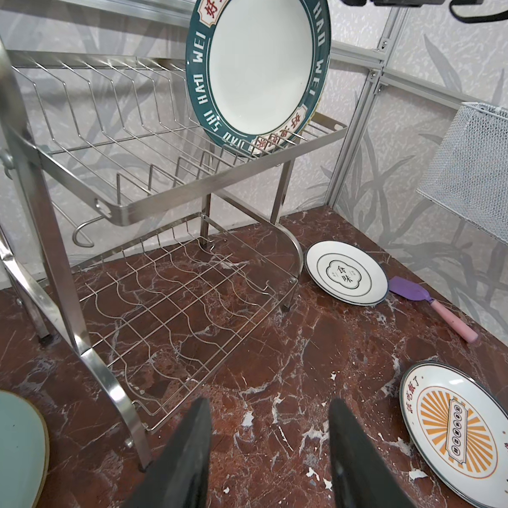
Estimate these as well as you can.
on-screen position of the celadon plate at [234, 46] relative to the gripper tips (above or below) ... above
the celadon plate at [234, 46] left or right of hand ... left
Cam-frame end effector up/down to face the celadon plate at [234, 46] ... up
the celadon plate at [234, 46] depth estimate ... 355 millimeters
